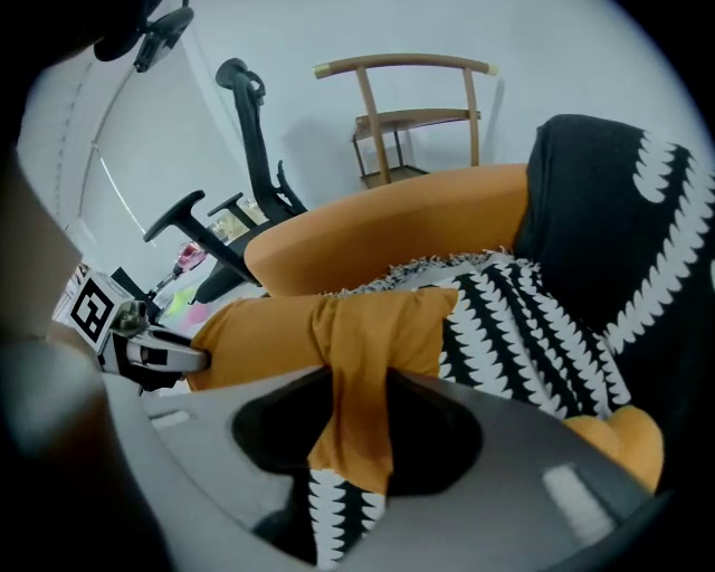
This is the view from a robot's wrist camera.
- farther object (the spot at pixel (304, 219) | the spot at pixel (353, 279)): spot at pixel (353, 279)
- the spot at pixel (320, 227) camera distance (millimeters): 262
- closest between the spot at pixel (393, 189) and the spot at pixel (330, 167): spot at pixel (393, 189)
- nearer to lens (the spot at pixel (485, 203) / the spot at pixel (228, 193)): spot at pixel (485, 203)
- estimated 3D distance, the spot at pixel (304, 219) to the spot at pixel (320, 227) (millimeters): 36
